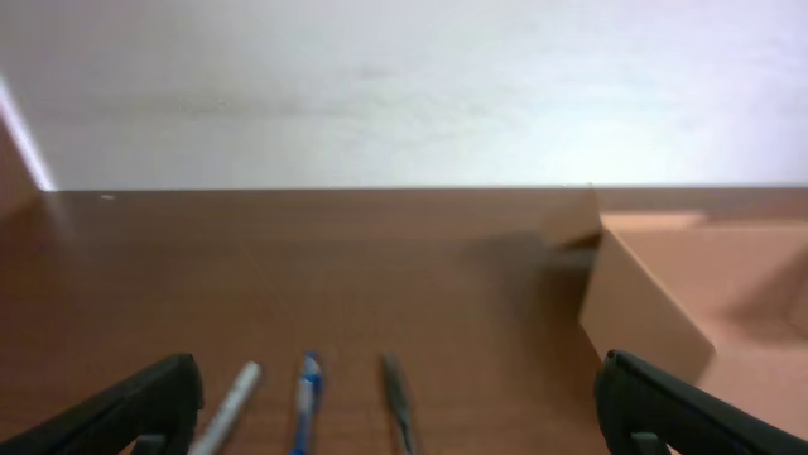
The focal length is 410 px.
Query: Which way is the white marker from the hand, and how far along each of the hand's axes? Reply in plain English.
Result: 13 centimeters left, 18 centimeters down and 12 centimeters forward, gripper frame.
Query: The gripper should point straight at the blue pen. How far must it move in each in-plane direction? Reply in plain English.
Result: Go 7 centimeters left and 17 centimeters down.
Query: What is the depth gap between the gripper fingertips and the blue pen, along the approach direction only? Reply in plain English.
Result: Estimated 15 centimeters.
